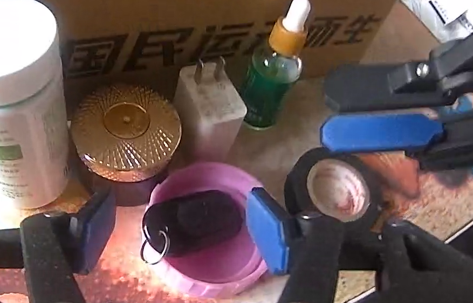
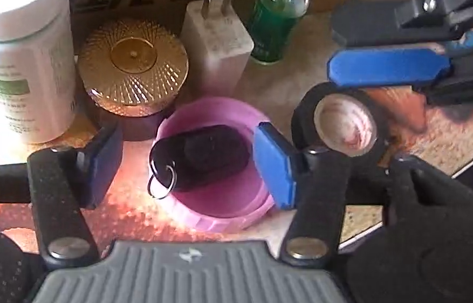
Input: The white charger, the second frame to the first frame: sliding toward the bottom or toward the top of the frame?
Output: toward the bottom
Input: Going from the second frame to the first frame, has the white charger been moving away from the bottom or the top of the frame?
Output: the top
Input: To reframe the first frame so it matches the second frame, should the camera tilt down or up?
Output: down
